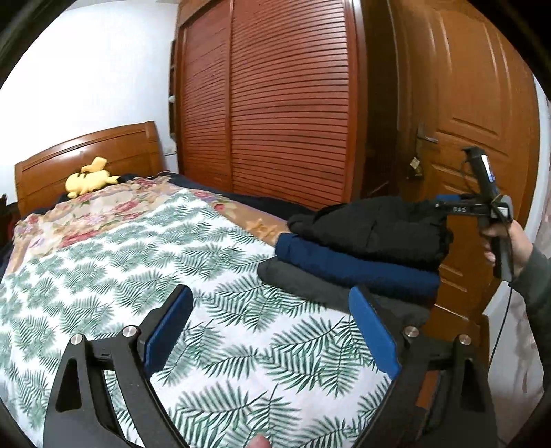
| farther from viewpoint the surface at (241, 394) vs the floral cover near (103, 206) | floral cover near (103, 206) |
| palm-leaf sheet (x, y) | (138, 258) |
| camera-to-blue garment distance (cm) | 36.3 |
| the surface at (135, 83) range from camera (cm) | 119.3 |
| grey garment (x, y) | (303, 283) |
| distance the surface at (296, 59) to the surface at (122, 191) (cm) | 126.3 |
